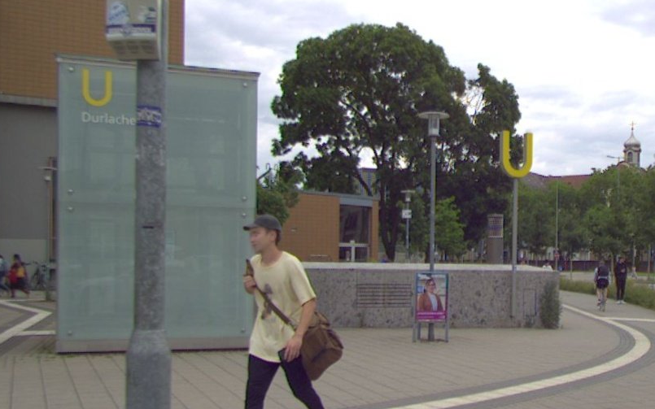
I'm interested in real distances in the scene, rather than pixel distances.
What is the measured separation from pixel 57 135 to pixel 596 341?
989cm

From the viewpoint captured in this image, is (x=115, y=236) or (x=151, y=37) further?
(x=115, y=236)

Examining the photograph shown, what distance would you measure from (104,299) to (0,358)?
5.01ft

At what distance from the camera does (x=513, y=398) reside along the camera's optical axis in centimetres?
851

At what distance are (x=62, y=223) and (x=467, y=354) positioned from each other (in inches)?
246

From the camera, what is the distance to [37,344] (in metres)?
13.2

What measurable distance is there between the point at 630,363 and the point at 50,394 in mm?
8056

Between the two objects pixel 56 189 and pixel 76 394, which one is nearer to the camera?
pixel 76 394

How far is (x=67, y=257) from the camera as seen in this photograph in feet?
40.6

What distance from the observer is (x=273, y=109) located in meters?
70.4

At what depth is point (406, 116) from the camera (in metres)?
60.2

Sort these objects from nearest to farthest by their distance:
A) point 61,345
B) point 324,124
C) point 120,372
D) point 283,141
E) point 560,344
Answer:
point 120,372
point 61,345
point 560,344
point 283,141
point 324,124

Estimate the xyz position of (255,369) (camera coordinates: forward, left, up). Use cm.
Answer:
(592, 51, -115)

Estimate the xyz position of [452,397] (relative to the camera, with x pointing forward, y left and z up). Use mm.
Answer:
(8606, -1373, -2022)

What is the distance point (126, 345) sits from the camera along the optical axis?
12.4m

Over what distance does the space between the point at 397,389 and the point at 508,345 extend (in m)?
5.36

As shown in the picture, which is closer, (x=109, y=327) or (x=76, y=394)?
(x=76, y=394)

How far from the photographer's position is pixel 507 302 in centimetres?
1816

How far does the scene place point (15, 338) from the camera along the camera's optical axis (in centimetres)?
1472

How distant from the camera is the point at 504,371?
1049 centimetres

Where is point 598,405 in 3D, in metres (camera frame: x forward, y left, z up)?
(8.20, -2.90, -2.06)

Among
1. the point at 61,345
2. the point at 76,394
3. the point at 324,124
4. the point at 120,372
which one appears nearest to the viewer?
the point at 76,394

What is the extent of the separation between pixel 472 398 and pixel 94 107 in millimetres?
7157
